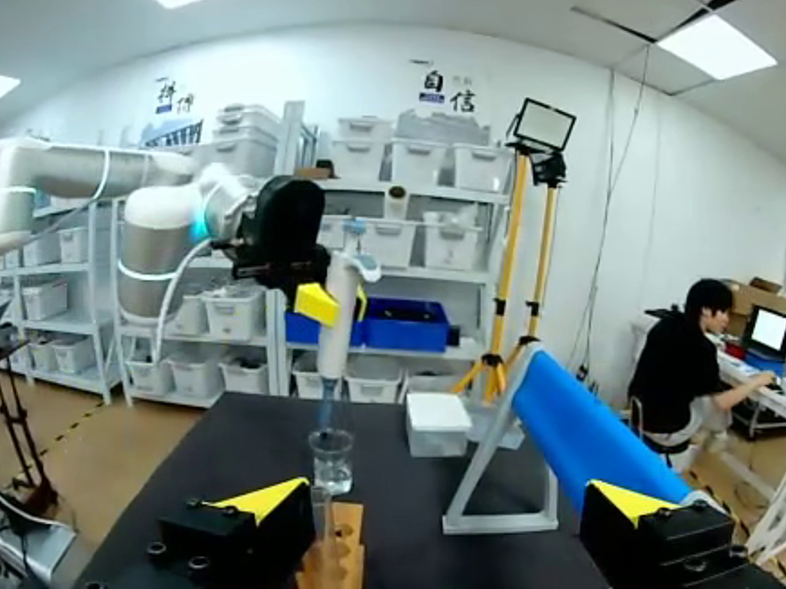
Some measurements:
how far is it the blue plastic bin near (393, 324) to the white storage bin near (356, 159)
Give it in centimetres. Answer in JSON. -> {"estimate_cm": 88.8}
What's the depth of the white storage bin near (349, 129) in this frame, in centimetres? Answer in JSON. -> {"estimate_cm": 170.0}
